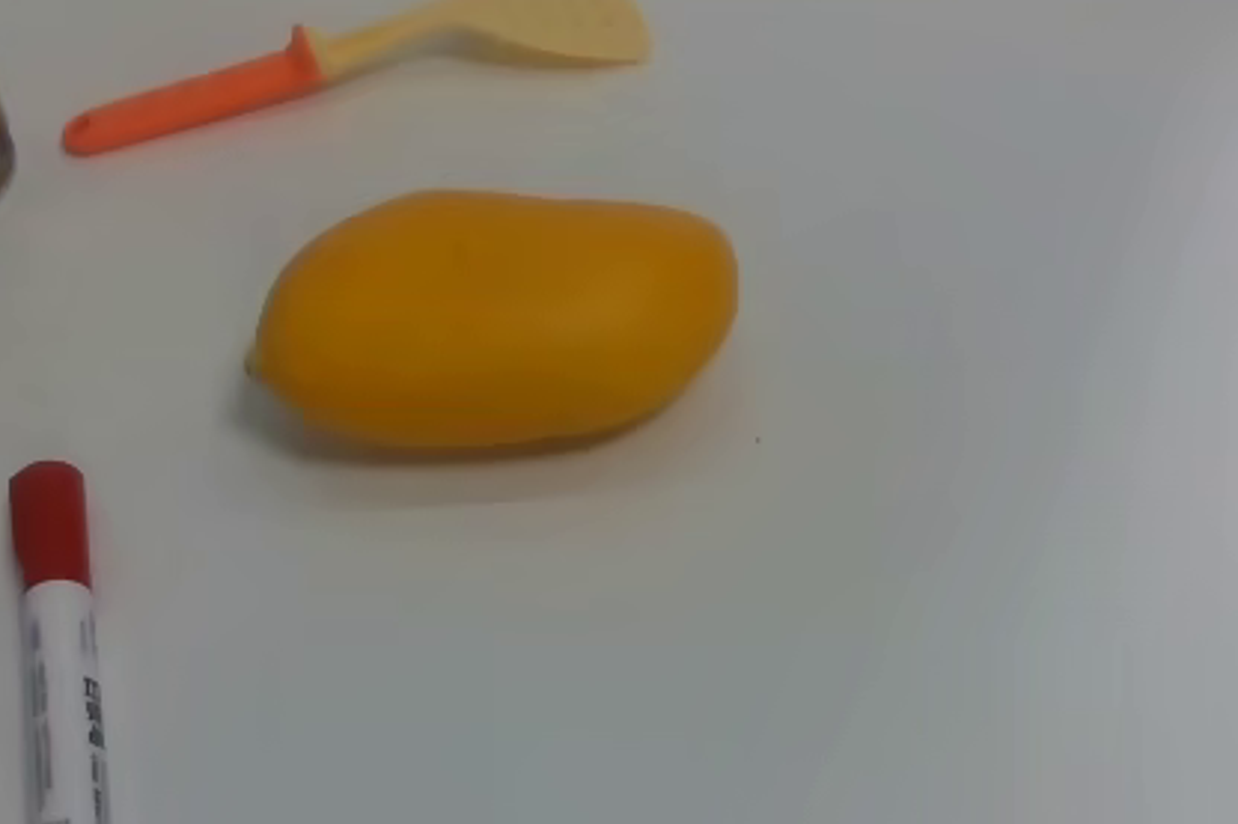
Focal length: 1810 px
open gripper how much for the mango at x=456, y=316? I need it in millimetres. roughly 64 mm
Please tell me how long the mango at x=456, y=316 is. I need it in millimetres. roughly 118 mm
